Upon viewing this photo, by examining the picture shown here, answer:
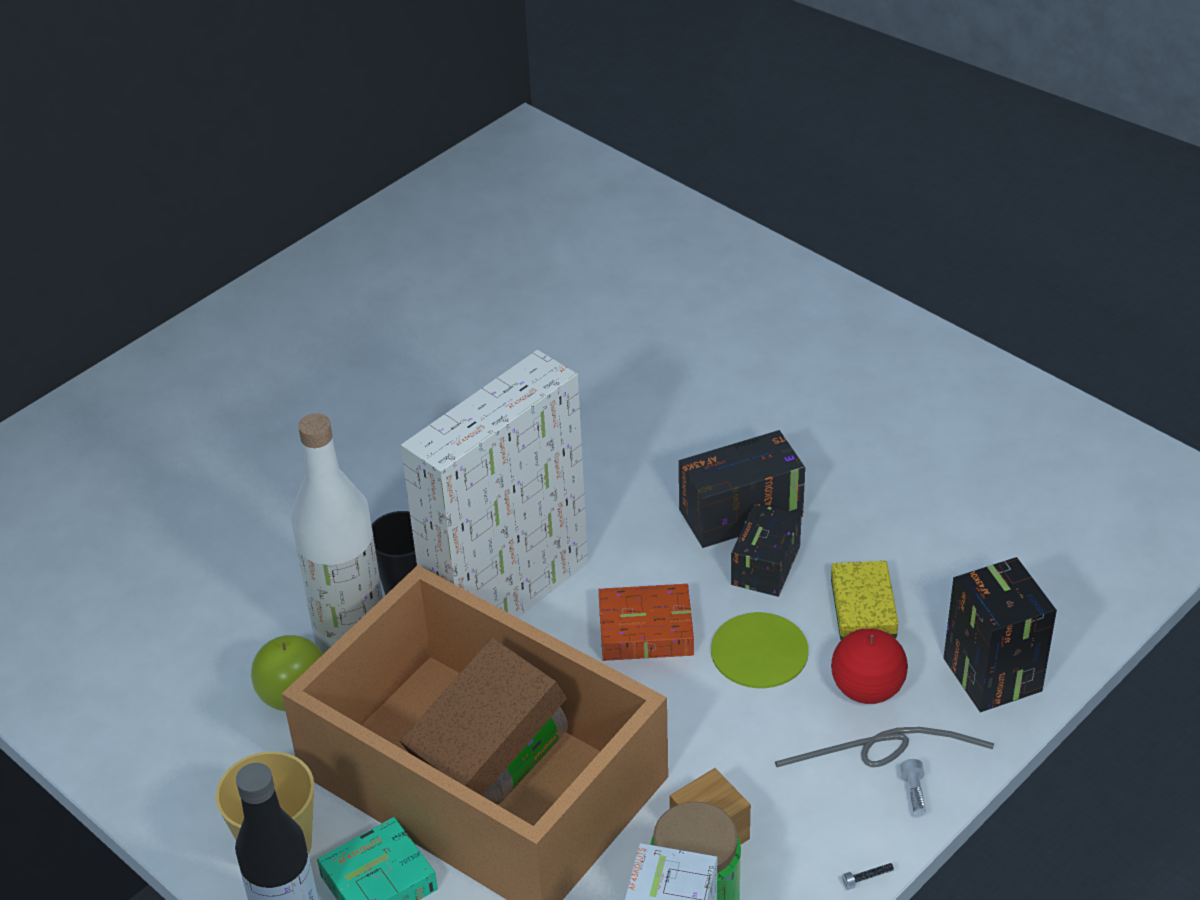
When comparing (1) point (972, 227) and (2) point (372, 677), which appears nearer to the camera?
(2) point (372, 677)

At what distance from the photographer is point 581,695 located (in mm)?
1971

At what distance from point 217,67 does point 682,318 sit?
2.042ft

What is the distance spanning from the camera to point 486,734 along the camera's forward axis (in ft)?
6.219

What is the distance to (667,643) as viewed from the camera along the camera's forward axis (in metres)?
2.085

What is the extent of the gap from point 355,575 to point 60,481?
48.0 cm

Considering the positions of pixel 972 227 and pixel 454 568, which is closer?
pixel 454 568

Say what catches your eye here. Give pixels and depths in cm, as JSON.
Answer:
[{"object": "box", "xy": [999, 634], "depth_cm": 195.9}]

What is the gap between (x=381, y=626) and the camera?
2002 mm

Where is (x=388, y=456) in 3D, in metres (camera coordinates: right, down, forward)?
(-0.240, 0.007, 2.332)

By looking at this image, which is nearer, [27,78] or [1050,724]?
[1050,724]

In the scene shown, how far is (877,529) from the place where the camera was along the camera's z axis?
7.292 feet

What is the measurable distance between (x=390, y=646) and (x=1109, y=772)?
1.496m

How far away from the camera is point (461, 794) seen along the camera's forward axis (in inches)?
72.21

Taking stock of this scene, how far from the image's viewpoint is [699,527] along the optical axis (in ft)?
7.213

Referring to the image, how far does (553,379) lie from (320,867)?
51.3 centimetres

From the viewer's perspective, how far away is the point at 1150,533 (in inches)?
86.80

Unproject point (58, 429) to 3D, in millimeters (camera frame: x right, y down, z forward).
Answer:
(-627, -24, 2384)
